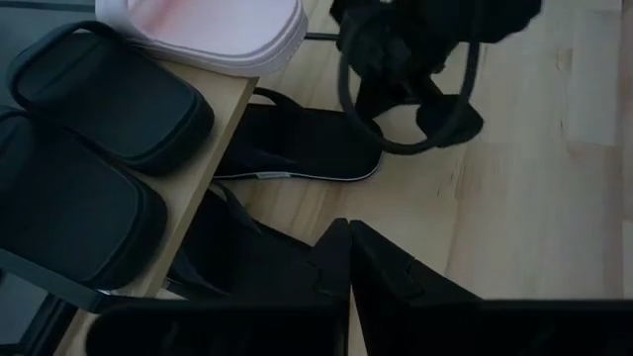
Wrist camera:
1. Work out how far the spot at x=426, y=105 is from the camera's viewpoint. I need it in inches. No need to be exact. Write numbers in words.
Eleven inches
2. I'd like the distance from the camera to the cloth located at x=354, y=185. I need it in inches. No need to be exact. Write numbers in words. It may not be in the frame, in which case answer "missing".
missing
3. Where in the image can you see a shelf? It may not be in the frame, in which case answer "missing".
x=234, y=101
